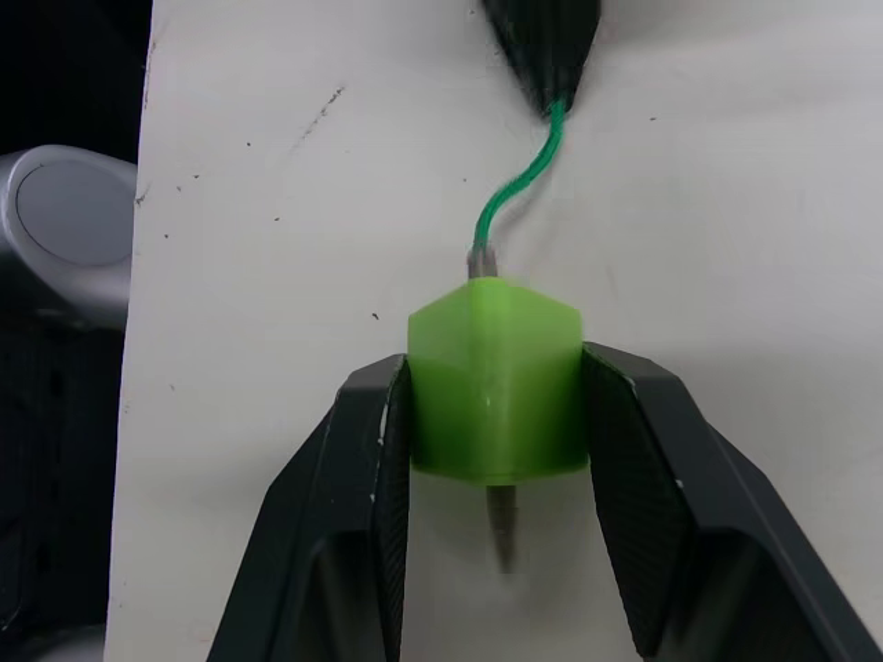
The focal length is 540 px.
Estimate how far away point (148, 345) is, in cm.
11.3
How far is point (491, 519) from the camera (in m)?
0.092
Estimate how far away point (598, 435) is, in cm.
8.4
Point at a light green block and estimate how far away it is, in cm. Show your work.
Location: (494, 348)
Endpoints: (492, 277), (501, 484)
Apparent span = sqrt((501 - 492)^2 + (484 - 277)^2) = 207 px
True span ≈ 3.1 cm
Distance = focal length * true span / apparent span = 540 * 3.1 / 207 = 8.1 cm
